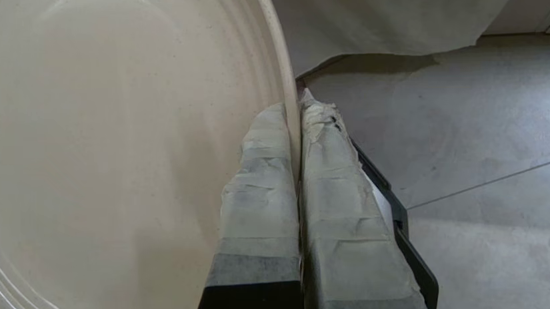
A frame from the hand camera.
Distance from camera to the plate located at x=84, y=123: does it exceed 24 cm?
No.

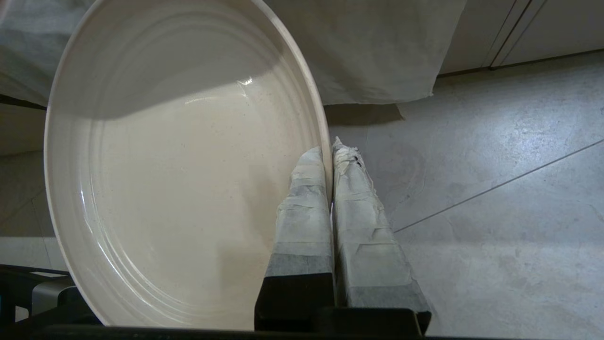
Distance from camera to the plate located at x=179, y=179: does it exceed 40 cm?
No.

